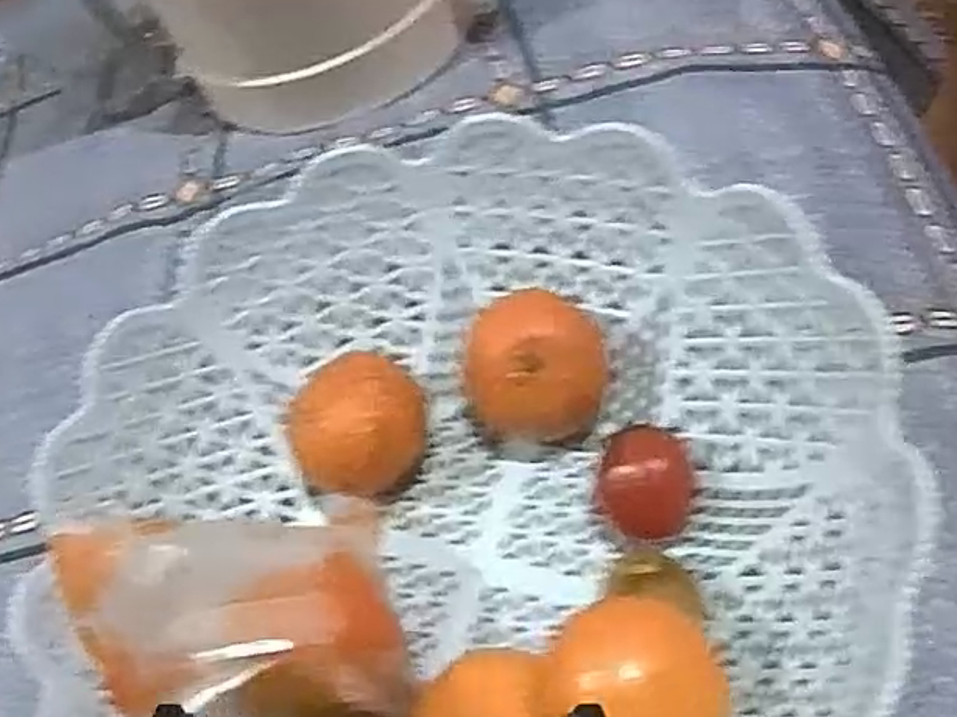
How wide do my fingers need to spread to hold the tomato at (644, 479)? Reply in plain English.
The breadth of the tomato at (644, 479) is about 2.4 cm.
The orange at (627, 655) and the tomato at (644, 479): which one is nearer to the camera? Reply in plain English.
Of the two, the orange at (627, 655) and the tomato at (644, 479), the one nearest the camera is the orange.
